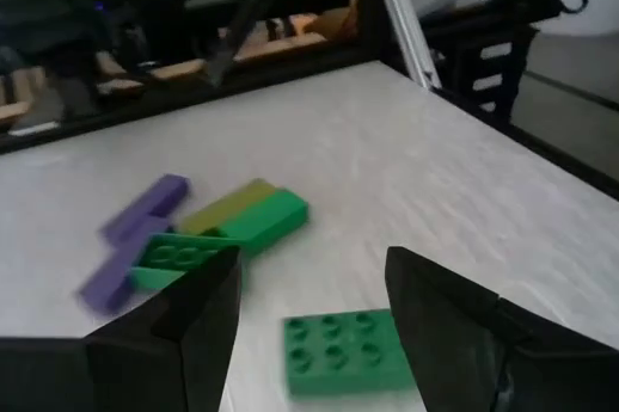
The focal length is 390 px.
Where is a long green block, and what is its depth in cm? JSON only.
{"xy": [271, 219], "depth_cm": 26.4}
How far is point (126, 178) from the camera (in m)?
0.36
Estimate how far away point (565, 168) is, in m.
0.28
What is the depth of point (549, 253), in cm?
22.8
